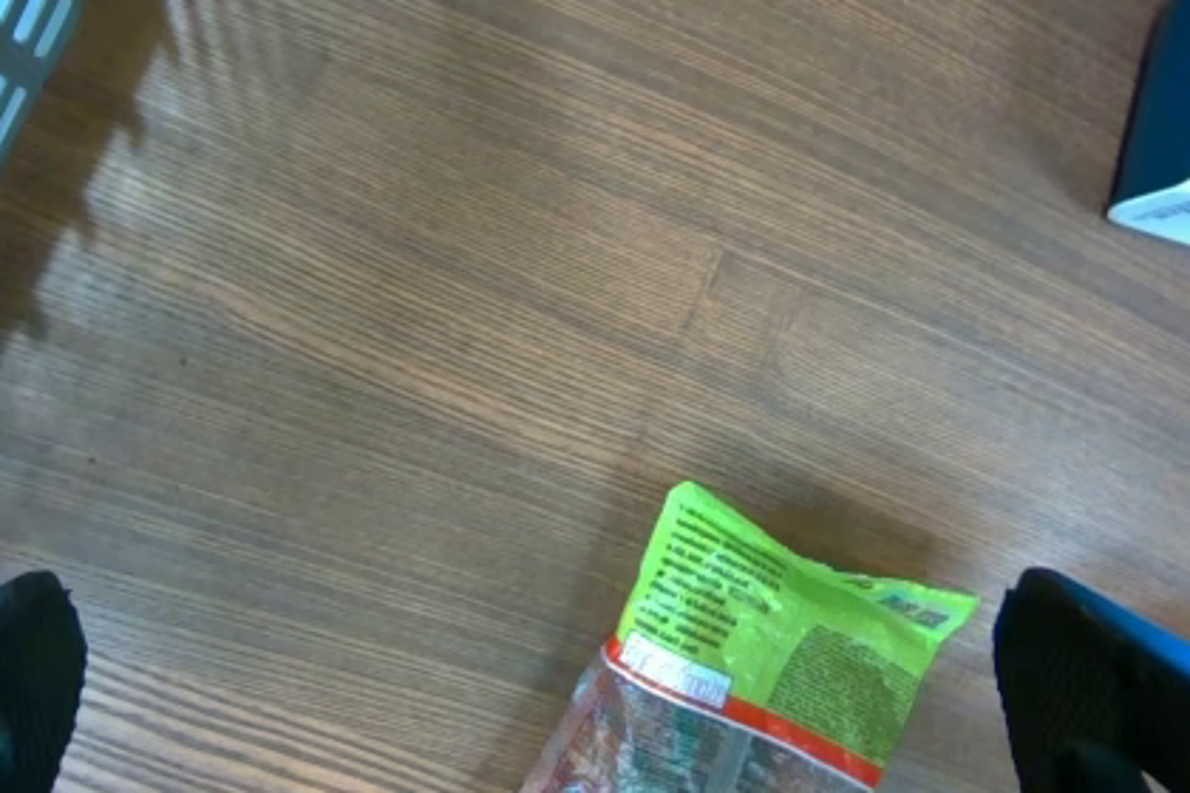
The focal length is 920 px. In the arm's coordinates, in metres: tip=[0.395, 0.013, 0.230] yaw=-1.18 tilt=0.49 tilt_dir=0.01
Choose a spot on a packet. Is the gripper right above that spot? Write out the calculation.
Packet: pixel (746, 689)
Going straight down, the gripper lands at: (410, 386)
Gap right in the picture ≈ 0.122 m
Gap up in the picture ≈ -0.110 m
Picture right, in the arm's axes = (cos(yaw), sin(yaw)) = (cos(-1.18), sin(-1.18)) = (0.381, -0.925)
Picture up, in the arm's axes = (-sin(yaw), cos(yaw)) = (0.925, 0.381)
Move = gap right × picture right + gap up × picture up = 0.122 × (0.381, -0.925) + (-0.110) × (0.925, 0.381) = (-0.055, -0.155) m
New position = tip + move = (0.395, 0.013) + (-0.055, -0.155) = (0.340, -0.142) m
Distance to move = √((-0.055)² + (-0.155)²) = 0.164 m
Lined up (within 0.02 m)? 0.164 ≥ 0.02, so no
